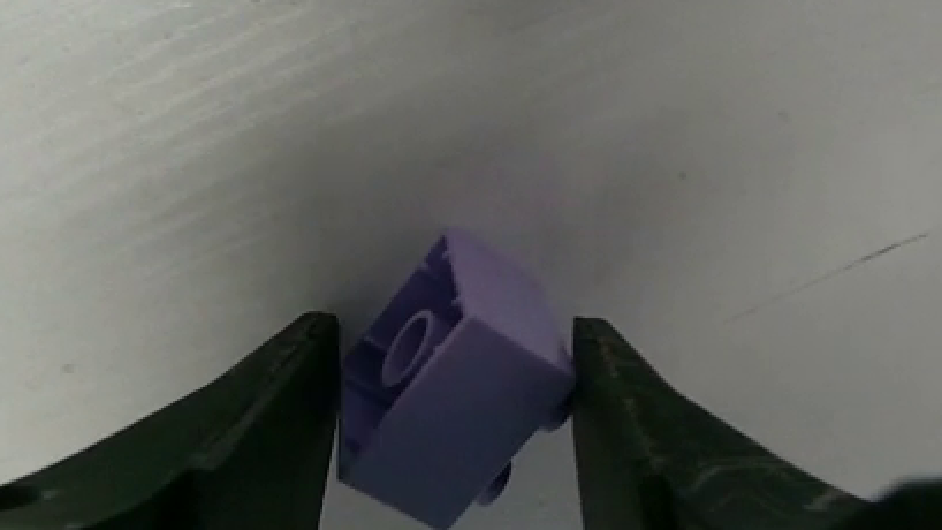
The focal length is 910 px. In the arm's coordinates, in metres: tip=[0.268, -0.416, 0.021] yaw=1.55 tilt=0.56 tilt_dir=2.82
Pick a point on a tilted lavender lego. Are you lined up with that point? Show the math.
Tilted lavender lego: pixel (457, 422)
Spot straight below the gripper: (452, 336)
Error right in the image: about -0.002 m
Error up in the image: about -0.004 m
Image right, in the arm's axes = (cos(yaw), sin(yaw)) = (cos(1.55), sin(1.55)) = (0.021, 1.000)
Image up, in the arm's axes = (-sin(yaw), cos(yaw)) = (-1.000, 0.021)
Move = error right * image right + error up * image up = -0.002 * (0.021, 1.000) + (-0.004) * (-1.000, 0.021) = (0.004, -0.002) m
Target = tip + move = (0.268, -0.416) + (0.004, -0.002) = (0.272, -0.418) m
Length of the move = sqrt(0.004^2 + (-0.002)^2) = 0.004 m
Lined up (within 0.02 m)? 0.004 < 0.02, so yes
